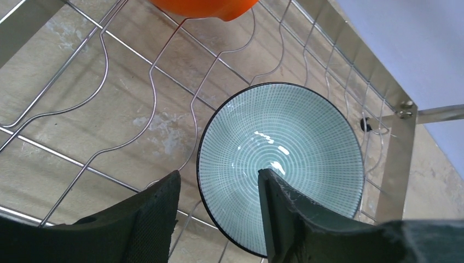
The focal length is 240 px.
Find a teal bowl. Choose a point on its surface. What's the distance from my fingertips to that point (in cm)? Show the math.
Where the fingertips would meet: at (223, 173), depth ≈ 14.8 cm
Teal bowl: at (277, 129), depth ≈ 17.6 cm
Forward = object depth - fingertip depth = 17.6 - 14.8 = 2.8 cm
Right of the fingertips ≈ 3.9 cm
Down from the fingertips ≈ -2.9 cm
Distance = √(forward² + right² + down²) = √(2.8² + 3.9² + (-2.9)²) = 5.6 cm
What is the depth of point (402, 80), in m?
0.46
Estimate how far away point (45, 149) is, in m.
0.17
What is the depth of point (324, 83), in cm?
34.1
